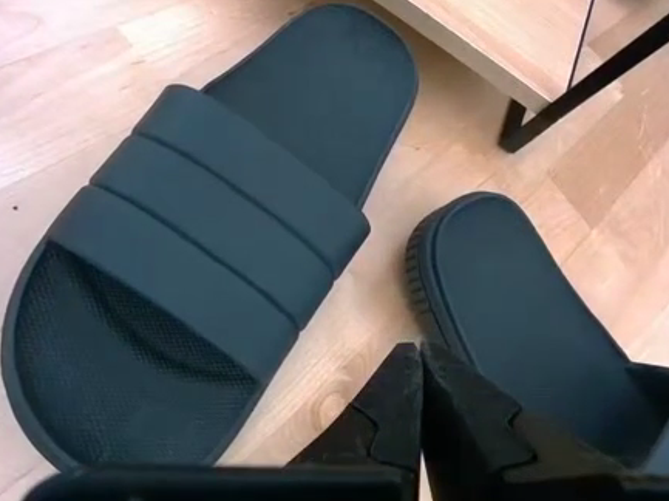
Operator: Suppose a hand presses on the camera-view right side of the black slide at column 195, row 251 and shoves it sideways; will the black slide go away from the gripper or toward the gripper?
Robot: away from the gripper
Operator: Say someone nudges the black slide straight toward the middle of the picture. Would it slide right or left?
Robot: right
